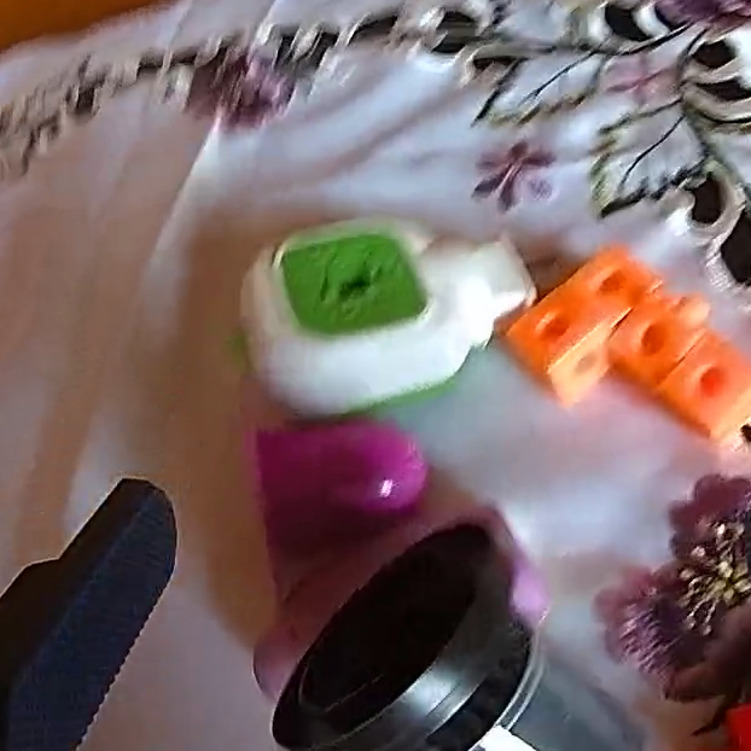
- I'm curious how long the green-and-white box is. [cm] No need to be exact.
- 8 cm
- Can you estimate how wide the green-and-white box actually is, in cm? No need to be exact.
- 5 cm
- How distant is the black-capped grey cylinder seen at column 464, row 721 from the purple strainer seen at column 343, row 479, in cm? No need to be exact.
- 8 cm
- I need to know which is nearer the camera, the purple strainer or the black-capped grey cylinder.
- the black-capped grey cylinder
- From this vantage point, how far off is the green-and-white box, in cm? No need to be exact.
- 19 cm
